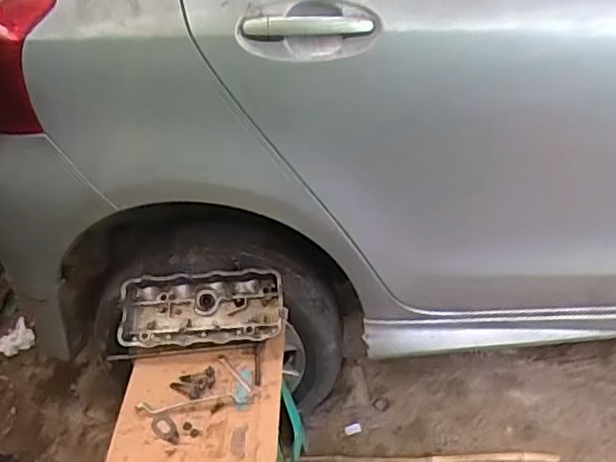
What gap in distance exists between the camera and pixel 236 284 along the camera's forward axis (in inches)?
48.86

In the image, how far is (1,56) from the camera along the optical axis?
42.55 inches

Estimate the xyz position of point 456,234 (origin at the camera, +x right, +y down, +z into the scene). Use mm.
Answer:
(299, 8, 1253)

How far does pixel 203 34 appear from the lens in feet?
3.33

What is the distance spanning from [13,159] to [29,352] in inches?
30.28

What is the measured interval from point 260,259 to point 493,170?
0.50 meters

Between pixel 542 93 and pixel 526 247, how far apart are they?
0.32 m

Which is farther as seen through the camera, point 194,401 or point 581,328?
point 581,328

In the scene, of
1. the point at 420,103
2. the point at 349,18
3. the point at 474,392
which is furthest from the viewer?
the point at 474,392

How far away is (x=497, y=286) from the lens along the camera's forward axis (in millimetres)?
1281

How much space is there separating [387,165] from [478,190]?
0.681ft

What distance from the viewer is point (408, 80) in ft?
3.51

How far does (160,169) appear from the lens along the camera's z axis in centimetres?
105.4

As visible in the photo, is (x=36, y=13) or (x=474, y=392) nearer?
(x=36, y=13)

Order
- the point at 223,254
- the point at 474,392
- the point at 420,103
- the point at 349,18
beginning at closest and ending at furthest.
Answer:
the point at 349,18
the point at 420,103
the point at 223,254
the point at 474,392

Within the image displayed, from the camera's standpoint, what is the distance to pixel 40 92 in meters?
1.06

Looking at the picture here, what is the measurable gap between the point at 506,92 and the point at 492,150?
4.82 inches

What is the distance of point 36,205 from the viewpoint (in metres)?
1.21

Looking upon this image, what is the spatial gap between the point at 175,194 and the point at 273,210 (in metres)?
0.18

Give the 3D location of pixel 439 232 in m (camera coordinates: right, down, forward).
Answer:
(0.260, 0.003, 1.239)

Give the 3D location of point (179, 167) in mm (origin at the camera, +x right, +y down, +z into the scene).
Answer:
(-217, -106, 1051)

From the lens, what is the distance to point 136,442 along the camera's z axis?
1.06 metres

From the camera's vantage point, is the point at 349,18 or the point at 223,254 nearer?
the point at 349,18
